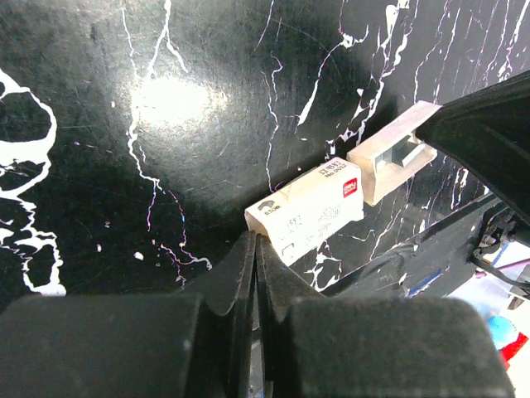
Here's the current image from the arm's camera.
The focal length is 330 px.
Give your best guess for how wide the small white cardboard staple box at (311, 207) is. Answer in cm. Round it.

3 centimetres

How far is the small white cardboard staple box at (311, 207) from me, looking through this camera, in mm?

138 millimetres

